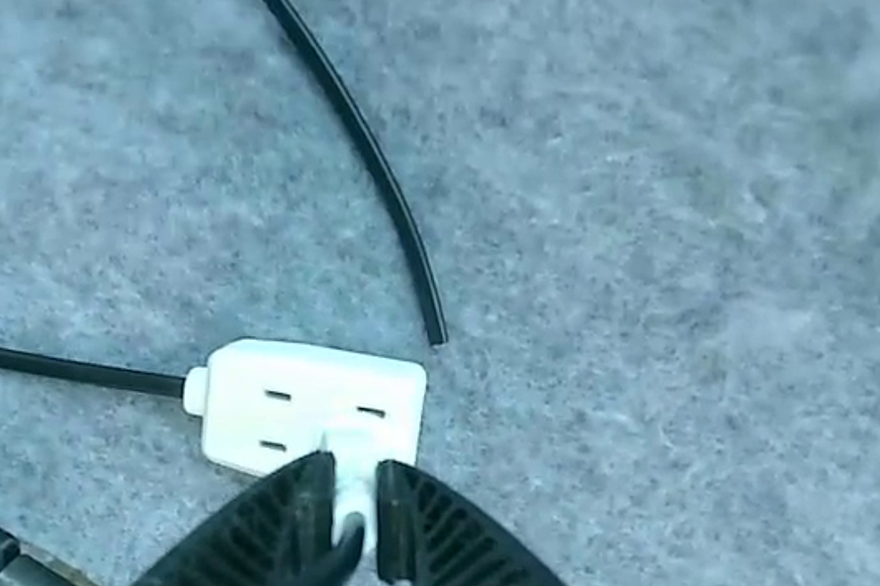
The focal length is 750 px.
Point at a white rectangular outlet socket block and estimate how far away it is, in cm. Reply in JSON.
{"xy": [268, 398], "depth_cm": 16.7}
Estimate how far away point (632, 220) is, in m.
0.166
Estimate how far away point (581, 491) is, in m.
0.179
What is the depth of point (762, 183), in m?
0.162
